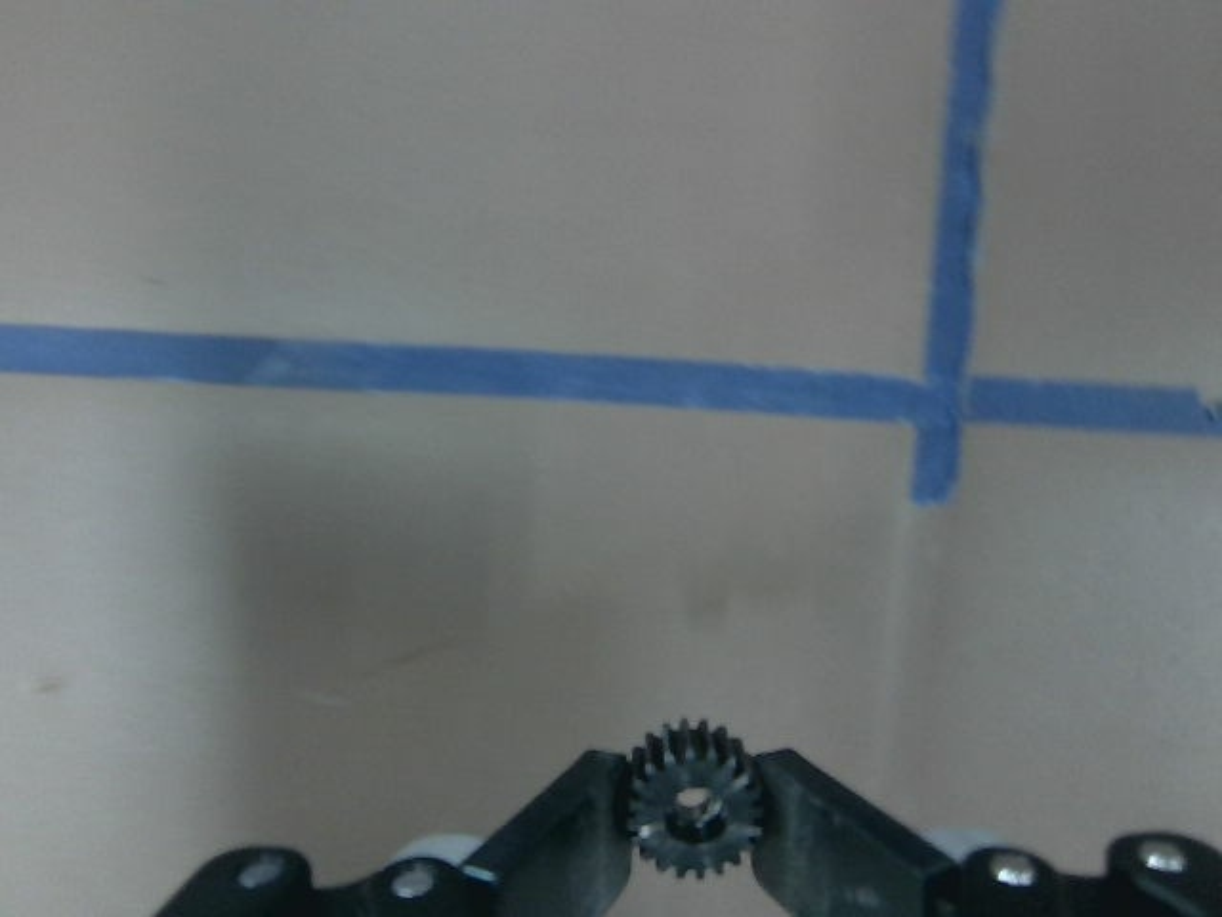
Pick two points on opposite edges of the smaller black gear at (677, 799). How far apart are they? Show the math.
True size ≈ 2.0 cm
Edges: (629, 799), (760, 799)
Size in the image = 760 − 629 = 131 px
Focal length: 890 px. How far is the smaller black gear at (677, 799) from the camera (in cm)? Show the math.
Depth = focal length × true size / size in the image = 890 × 2.0 / 131 = 13.6 cm
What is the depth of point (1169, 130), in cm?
17.8
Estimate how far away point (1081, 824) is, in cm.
20.3
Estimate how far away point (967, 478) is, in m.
0.189
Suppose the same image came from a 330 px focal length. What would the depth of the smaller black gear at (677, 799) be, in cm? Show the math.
Depth = focal length × true size / size in the image = 330 × 2.0 / 131 = 5.0 cm
